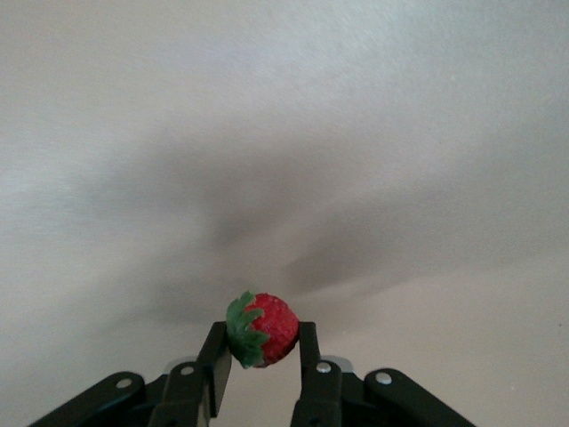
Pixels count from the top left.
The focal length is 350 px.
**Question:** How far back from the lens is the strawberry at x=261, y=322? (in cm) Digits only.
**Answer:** 14.2

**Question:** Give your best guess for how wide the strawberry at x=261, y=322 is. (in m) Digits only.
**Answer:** 0.030

